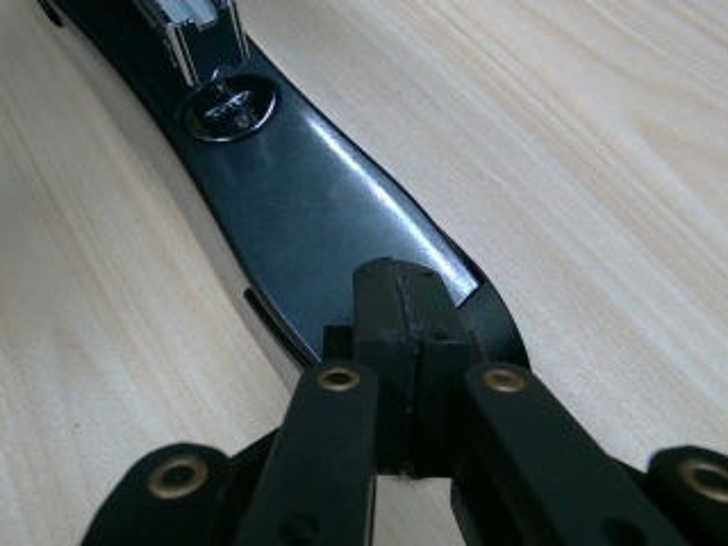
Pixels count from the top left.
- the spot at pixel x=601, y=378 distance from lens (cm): 12.7
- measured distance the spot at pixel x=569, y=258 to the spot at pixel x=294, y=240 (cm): 7.7
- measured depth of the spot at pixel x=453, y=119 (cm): 15.9
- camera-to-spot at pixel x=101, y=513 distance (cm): 5.0
